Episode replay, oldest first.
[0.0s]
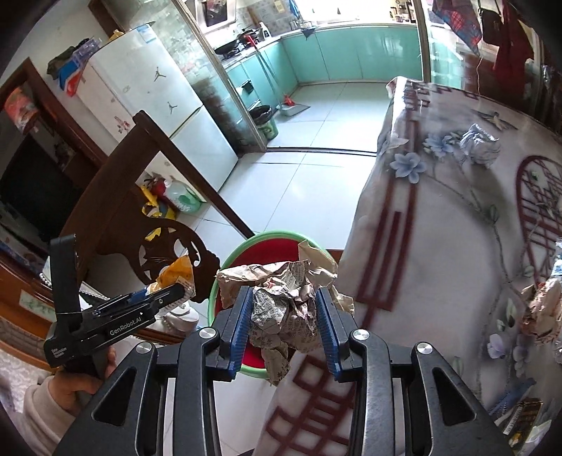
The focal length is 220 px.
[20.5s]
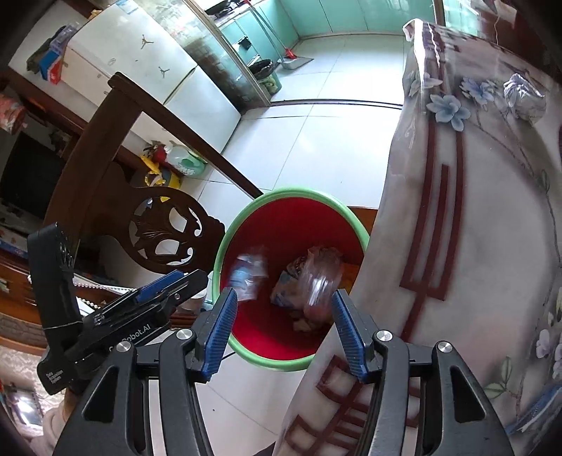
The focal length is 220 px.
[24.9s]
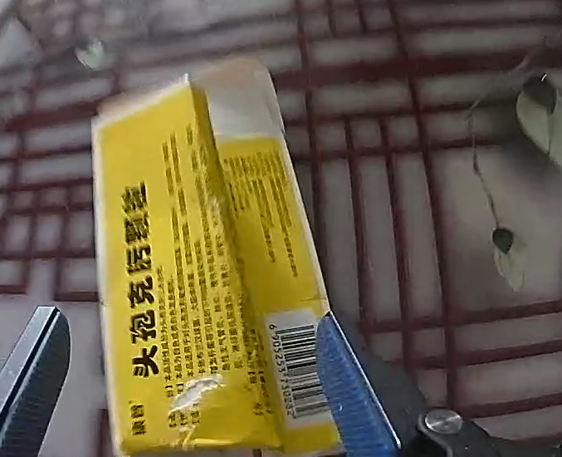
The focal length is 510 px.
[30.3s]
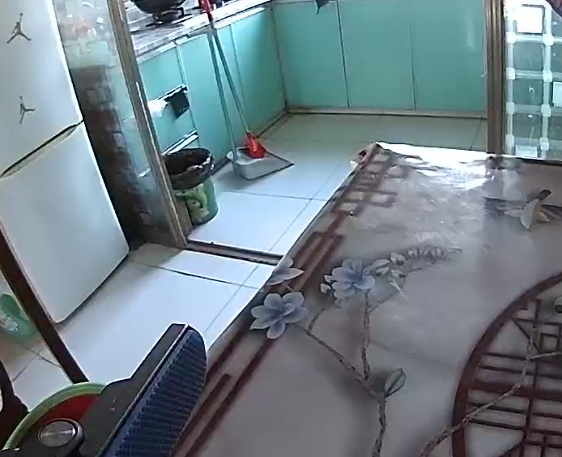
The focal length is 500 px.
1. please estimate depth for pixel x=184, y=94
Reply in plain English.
Pixel x=184, y=94 lies at roughly 223.4 cm from the camera.
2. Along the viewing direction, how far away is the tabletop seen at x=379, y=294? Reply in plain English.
From where the picture was taken, the tabletop seen at x=379, y=294 is about 50.1 cm away.
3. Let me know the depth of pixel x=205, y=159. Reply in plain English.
Looking through the camera, pixel x=205, y=159 is about 214.1 cm away.
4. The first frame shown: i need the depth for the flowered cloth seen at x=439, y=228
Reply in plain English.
Looking through the camera, the flowered cloth seen at x=439, y=228 is about 21.0 cm away.
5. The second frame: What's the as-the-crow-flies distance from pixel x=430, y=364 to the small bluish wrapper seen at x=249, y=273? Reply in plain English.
From pixel x=430, y=364 to the small bluish wrapper seen at x=249, y=273 it is 34.3 cm.
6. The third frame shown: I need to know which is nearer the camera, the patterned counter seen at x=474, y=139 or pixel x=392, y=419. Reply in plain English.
In the depth comparison of the patterned counter seen at x=474, y=139 and pixel x=392, y=419, the closer one is pixel x=392, y=419.
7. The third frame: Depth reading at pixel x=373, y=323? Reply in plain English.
The estimated depth of pixel x=373, y=323 from the camera is 16.9 cm.
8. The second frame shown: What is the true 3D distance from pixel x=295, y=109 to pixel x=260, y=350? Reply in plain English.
The distance of pixel x=295, y=109 from pixel x=260, y=350 is about 149.0 cm.
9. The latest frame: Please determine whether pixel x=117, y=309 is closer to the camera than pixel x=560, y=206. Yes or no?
no
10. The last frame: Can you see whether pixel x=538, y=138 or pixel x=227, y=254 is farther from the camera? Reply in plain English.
Ranking pixel x=538, y=138 and pixel x=227, y=254 by depth, the farther comes out as pixel x=227, y=254.
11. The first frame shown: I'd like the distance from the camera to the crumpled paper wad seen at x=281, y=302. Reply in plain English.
The camera is separated from the crumpled paper wad seen at x=281, y=302 by 11.8 cm.
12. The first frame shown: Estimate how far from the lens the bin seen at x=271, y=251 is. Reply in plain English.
Looking through the camera, the bin seen at x=271, y=251 is about 40.1 cm away.
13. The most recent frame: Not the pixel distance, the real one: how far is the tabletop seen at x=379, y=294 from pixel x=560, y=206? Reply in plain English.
Going straight from the tabletop seen at x=379, y=294 to pixel x=560, y=206 covers 27.0 cm.
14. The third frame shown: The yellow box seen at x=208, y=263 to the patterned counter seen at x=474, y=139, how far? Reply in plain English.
In the real scene, the yellow box seen at x=208, y=263 and the patterned counter seen at x=474, y=139 are separated by 11.4 cm, point to point.
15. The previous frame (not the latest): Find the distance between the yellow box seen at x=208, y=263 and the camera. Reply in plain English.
In camera coordinates, the yellow box seen at x=208, y=263 has a depth of 13.6 cm.
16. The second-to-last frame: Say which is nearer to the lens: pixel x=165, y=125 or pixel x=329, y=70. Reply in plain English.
Between pixel x=329, y=70 and pixel x=165, y=125, the nearer to the camera turns out to be pixel x=165, y=125.
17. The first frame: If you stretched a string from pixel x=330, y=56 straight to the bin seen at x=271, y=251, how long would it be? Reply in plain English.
Between pixel x=330, y=56 and the bin seen at x=271, y=251, the distance is 249.8 cm.
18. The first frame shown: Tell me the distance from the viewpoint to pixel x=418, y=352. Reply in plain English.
Measured from the camera, pixel x=418, y=352 is 6.1 cm away.
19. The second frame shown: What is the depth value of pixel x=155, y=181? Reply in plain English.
The range from the camera to pixel x=155, y=181 is 147.8 cm.
